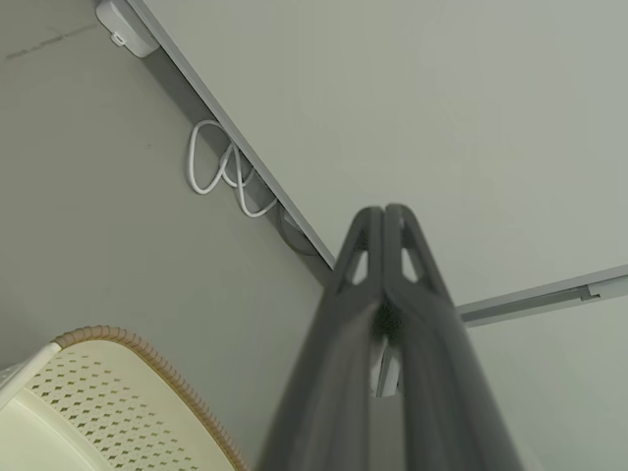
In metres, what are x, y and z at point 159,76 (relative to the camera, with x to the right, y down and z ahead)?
(-0.246, -0.258, 0.800)

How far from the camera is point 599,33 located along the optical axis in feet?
1.81

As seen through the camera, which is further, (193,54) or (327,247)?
(327,247)

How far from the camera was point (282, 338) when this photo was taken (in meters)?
0.87

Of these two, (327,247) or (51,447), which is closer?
(51,447)

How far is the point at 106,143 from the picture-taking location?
0.69m

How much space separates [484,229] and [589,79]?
30.7cm

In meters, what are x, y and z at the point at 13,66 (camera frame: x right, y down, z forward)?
(-0.353, -0.201, 0.605)

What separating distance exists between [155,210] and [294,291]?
31.8 cm

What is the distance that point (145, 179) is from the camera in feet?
2.37

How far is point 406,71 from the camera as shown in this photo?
25.78 inches

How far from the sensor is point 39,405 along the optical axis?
0.52 m

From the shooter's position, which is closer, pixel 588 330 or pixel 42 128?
pixel 42 128

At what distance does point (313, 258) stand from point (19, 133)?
0.57 meters

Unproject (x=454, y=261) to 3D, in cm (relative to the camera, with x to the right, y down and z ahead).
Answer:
(25.9, 4.8, 86.3)

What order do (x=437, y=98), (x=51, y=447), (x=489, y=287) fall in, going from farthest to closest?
(x=489, y=287) > (x=437, y=98) > (x=51, y=447)

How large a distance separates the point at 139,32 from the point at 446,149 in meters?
0.50

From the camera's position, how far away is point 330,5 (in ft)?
2.05

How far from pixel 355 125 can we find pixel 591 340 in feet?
2.12

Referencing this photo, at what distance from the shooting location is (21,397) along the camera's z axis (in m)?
0.51

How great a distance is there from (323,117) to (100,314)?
397mm

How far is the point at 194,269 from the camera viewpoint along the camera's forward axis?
2.463ft

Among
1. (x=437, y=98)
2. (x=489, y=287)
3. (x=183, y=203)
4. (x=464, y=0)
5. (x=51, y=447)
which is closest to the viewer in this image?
(x=51, y=447)
